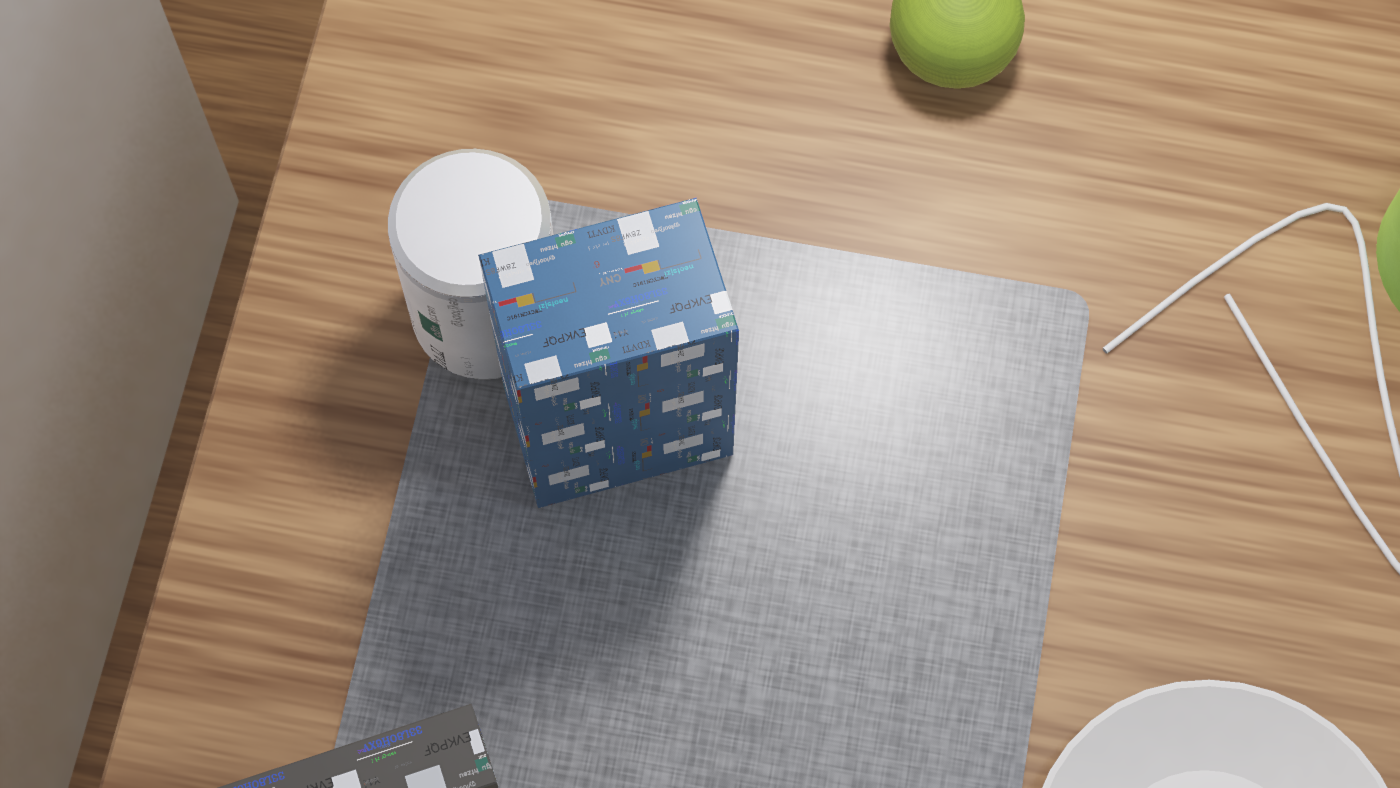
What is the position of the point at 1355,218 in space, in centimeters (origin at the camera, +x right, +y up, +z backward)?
(32.9, 8.8, -123.9)

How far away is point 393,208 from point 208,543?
191mm

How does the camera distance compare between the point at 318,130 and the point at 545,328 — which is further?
the point at 318,130

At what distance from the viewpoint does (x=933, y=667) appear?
1.157m

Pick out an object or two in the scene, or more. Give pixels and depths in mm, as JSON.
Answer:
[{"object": "box", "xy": [615, 350], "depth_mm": 1043}]

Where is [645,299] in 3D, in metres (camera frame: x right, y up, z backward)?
(-0.023, 0.040, -1.051)

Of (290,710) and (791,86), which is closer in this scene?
(290,710)

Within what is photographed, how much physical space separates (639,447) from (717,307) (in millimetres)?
119

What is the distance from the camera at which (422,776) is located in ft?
3.571

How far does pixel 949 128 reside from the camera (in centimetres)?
126.0

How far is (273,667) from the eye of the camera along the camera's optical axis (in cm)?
115.8

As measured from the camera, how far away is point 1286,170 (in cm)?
125.2

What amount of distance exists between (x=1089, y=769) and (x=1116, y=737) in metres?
0.019

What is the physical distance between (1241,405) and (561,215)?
0.349m

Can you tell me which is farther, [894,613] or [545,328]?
[894,613]

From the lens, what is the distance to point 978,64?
4.020ft

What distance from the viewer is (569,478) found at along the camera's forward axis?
3.796 feet

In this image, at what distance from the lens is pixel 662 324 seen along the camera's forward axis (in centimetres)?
104.7
